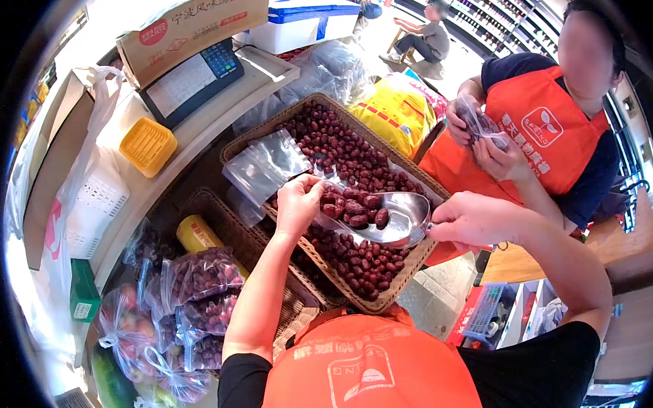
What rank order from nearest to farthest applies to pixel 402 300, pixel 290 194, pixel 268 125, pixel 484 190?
pixel 290 194 → pixel 484 190 → pixel 268 125 → pixel 402 300

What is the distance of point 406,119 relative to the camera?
75.1cm

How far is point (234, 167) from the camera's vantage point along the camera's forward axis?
54.9 centimetres

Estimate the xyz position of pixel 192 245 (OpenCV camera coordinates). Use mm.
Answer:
(-350, 99, 497)

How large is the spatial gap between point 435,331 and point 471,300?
1.100 feet

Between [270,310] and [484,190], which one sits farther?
[484,190]

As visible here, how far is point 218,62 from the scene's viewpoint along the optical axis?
0.468 meters

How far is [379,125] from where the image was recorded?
0.744 metres

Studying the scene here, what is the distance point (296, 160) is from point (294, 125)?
0.127m

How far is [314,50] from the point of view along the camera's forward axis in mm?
710

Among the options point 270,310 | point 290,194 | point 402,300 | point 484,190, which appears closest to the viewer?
point 270,310

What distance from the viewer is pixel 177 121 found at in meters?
0.455

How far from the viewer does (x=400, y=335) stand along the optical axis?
0.816ft

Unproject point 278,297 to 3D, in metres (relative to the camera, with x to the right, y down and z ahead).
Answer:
(-0.074, 0.137, 0.307)

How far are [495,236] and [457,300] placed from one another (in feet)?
4.668

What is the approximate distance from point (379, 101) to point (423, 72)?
172.1cm

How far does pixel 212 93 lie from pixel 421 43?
2188mm

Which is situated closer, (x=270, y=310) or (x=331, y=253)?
(x=270, y=310)

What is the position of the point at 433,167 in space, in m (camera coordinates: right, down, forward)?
(0.319, -0.116, 0.614)

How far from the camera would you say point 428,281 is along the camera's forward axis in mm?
1292

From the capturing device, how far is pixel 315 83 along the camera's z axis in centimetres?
69.1

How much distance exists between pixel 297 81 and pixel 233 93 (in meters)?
0.260

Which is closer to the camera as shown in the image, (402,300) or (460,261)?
(402,300)
